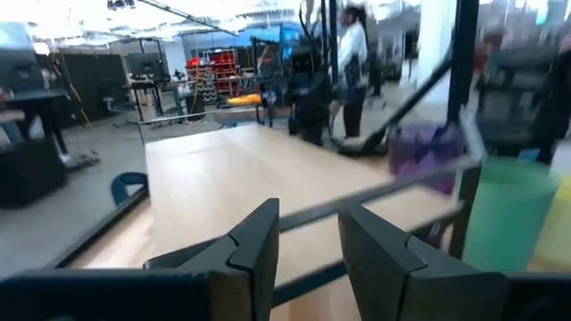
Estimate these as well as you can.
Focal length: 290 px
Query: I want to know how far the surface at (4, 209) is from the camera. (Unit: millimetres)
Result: 2668 mm
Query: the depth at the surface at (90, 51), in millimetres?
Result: 3943 mm
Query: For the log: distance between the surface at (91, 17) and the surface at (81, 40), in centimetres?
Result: 34.5 cm
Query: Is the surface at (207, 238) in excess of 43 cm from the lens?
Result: no
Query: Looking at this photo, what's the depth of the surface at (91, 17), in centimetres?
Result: 384.7 cm
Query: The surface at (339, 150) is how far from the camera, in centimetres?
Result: 76.7 cm
